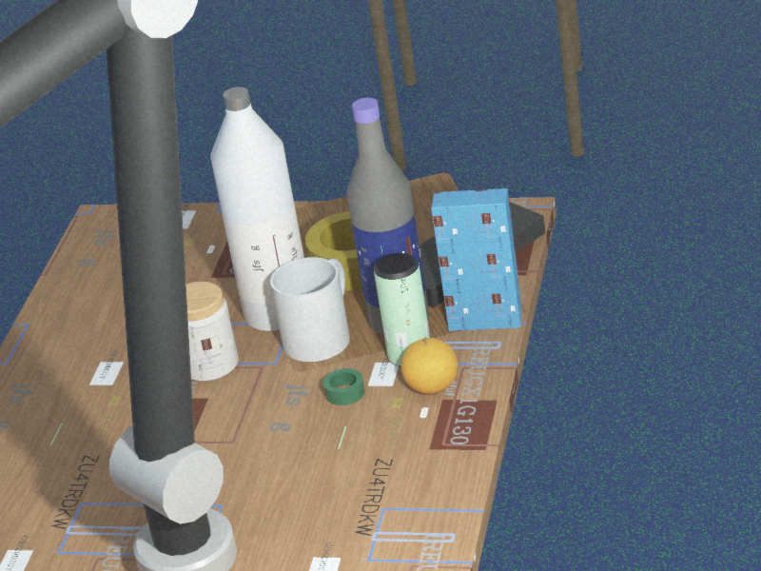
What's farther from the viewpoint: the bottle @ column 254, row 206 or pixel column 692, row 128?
Pixel column 692, row 128
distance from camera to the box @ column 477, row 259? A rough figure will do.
About 2.5 m
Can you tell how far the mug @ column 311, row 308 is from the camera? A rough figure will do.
About 2.5 m
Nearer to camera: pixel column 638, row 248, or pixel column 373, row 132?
Pixel column 373, row 132
